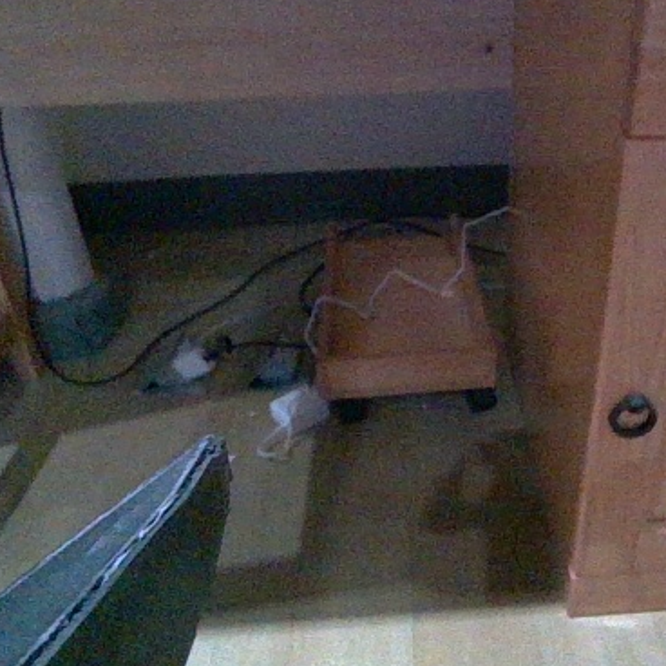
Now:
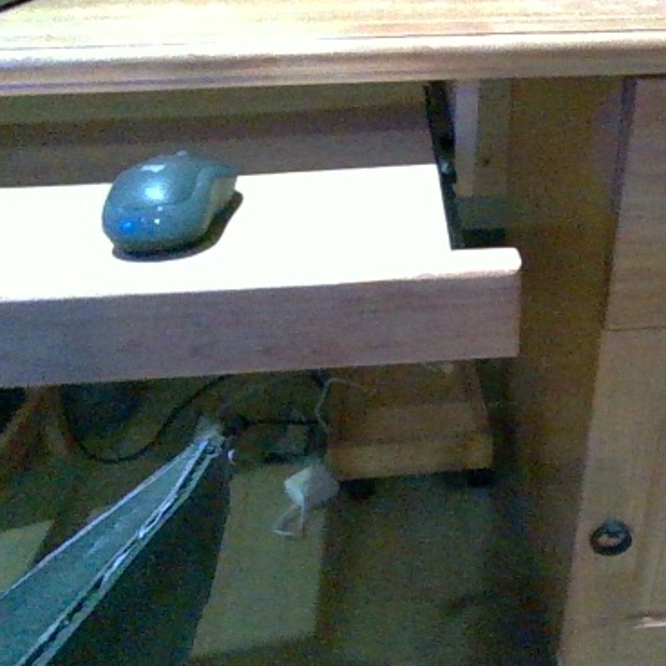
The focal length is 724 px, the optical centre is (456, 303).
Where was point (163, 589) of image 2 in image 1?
on the gripper
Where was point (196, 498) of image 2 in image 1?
on the gripper
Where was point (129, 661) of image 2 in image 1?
on the gripper
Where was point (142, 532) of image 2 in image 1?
on the gripper
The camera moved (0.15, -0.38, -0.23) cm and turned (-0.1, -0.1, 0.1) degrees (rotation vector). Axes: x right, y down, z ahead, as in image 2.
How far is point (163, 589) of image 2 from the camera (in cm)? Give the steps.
Same point in image 1: it moves with the camera, so can't triangulate
Depth by eye ≈ 8.2 cm
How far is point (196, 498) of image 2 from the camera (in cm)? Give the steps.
Same point in image 1: it moves with the camera, so can't triangulate
Depth by eye ≈ 8.9 cm
